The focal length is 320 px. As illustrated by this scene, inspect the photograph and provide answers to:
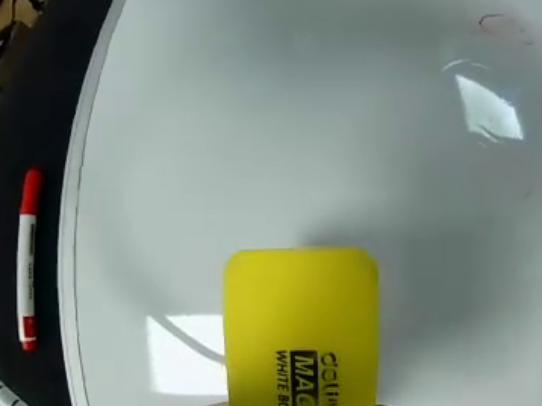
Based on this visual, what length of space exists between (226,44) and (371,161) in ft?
0.449

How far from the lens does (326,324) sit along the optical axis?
0.085 m

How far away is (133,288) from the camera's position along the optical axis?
0.184 metres

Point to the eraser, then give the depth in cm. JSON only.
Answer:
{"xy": [299, 391], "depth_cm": 7.9}

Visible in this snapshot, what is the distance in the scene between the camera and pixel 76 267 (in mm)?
192

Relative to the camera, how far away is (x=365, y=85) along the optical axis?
0.200 m

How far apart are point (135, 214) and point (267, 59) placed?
13.6 cm

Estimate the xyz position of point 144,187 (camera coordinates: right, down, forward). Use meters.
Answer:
(-0.082, -0.013, 0.198)

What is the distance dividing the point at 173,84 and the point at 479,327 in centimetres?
26.4

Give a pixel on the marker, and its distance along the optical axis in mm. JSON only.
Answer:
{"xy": [28, 258], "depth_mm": 196}

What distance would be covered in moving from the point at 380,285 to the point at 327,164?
78mm

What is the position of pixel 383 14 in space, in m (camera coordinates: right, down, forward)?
(0.083, -0.158, 0.215)

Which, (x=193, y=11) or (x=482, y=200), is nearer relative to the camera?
(x=482, y=200)

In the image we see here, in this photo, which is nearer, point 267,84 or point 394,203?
point 394,203

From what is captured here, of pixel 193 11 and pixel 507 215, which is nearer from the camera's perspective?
pixel 507 215

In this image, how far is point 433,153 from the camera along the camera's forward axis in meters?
0.185

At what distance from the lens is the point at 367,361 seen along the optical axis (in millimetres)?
80

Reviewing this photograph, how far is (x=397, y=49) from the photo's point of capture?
0.206m

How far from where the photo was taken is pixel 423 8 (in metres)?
0.216
